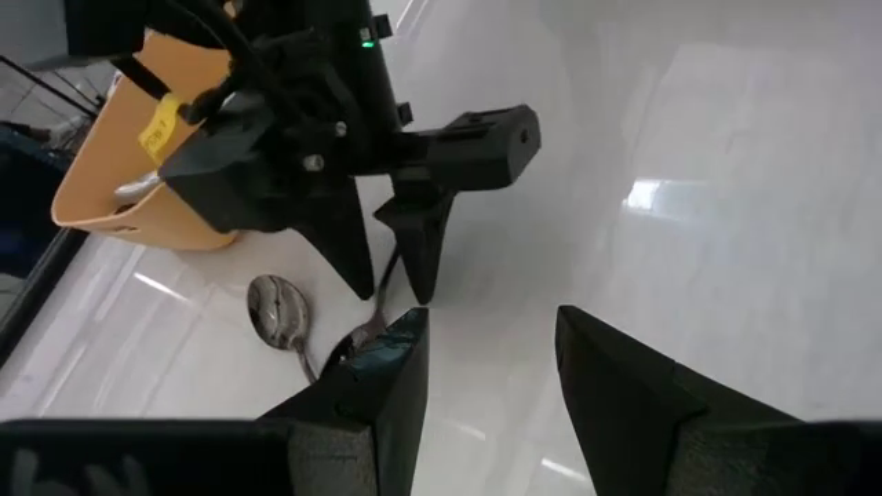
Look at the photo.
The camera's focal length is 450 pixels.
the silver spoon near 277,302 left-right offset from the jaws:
left 11.8 cm
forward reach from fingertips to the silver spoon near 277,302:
16.1 cm
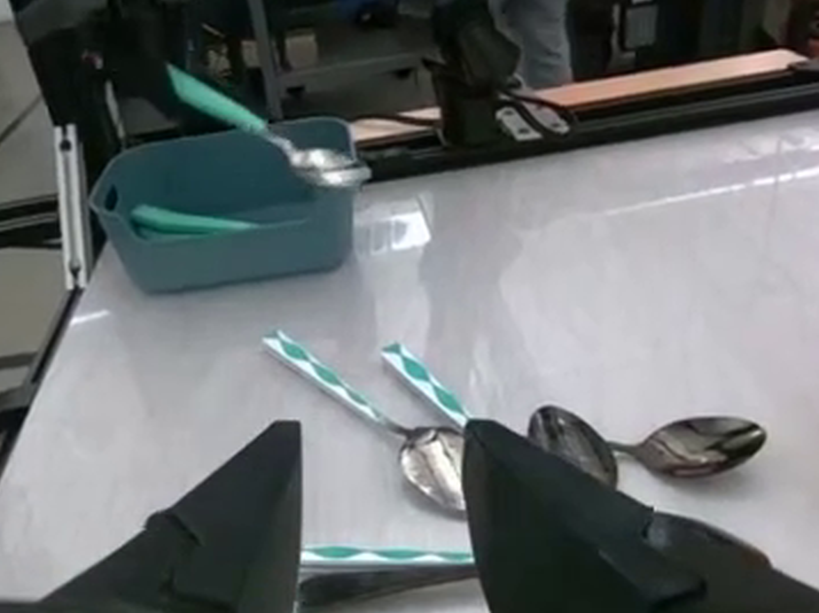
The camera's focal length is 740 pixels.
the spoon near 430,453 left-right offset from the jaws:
right 5.2 cm
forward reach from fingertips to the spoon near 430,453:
24.1 cm
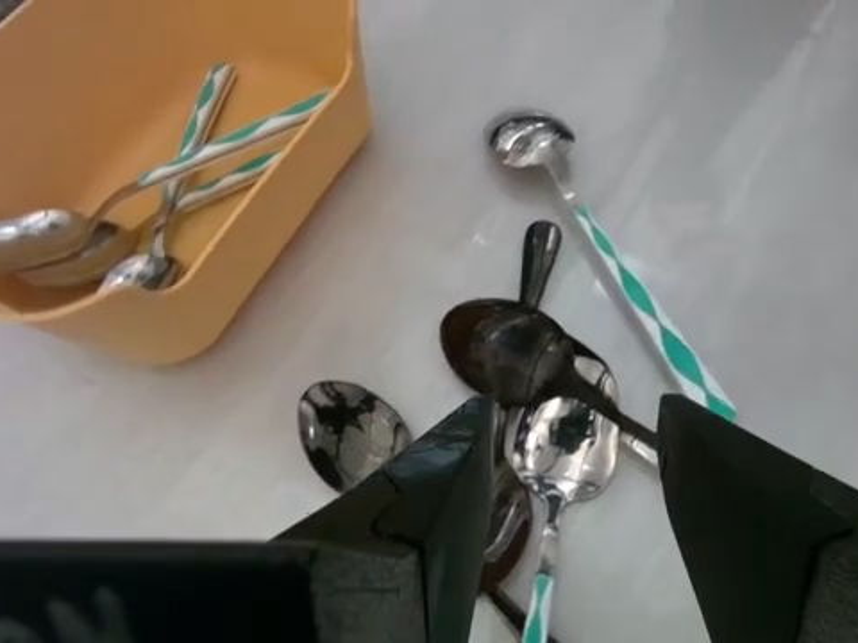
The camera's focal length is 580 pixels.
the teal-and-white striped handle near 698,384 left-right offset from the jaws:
right 6.9 cm
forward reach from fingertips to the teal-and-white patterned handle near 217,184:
21.0 cm
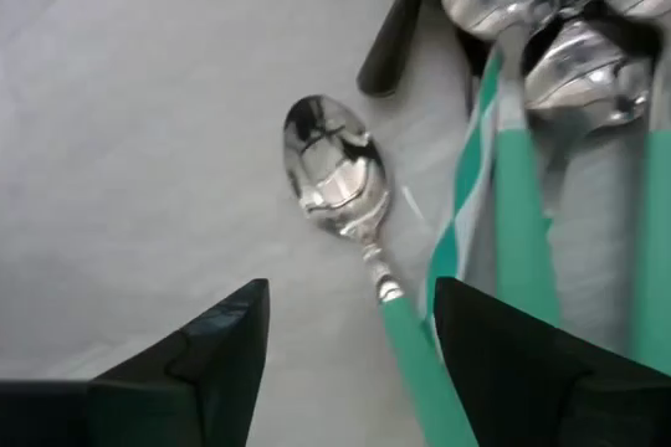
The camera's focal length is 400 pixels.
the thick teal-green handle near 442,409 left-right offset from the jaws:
right 3.3 cm
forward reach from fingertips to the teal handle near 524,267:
1.4 cm
